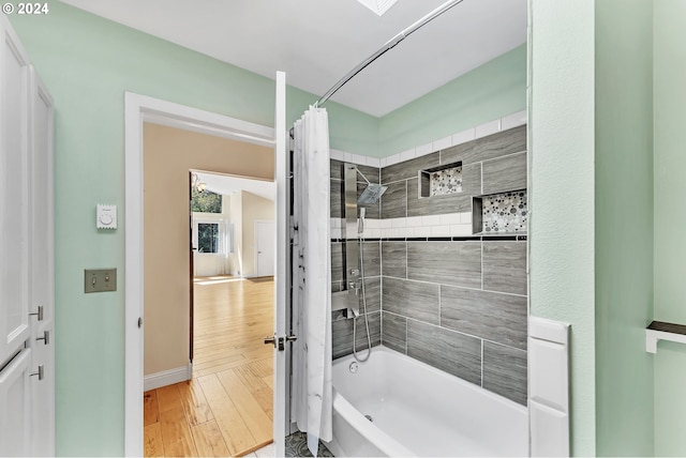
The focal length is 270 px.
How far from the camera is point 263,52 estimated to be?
5.11 ft

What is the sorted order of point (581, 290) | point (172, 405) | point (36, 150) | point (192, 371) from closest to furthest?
point (581, 290)
point (36, 150)
point (172, 405)
point (192, 371)

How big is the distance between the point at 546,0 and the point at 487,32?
1.06 meters

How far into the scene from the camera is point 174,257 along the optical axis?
254cm

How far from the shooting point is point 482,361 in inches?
65.6

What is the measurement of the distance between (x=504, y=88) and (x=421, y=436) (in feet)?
7.08

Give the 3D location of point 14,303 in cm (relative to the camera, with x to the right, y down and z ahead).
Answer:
(-99, 23, 83)

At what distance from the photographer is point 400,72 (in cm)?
175

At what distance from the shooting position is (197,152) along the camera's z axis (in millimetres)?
2711

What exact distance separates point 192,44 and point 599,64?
177 centimetres

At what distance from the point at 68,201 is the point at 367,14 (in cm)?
162

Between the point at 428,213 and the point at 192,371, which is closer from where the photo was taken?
the point at 428,213

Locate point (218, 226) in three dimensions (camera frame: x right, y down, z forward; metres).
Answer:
(-3.83, -0.08, 8.42)

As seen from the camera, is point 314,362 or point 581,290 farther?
point 314,362

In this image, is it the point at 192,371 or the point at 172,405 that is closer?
the point at 172,405

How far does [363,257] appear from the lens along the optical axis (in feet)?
7.33

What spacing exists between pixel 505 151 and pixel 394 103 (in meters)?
0.95

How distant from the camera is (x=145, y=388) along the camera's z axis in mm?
2311

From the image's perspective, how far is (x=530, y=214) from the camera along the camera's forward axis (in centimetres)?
57

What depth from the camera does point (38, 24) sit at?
1.18 meters

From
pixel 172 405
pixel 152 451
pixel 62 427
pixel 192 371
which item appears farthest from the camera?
pixel 192 371

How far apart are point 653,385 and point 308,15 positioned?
1.95m

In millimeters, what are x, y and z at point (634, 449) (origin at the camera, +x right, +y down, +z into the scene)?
(746, 568, 704)
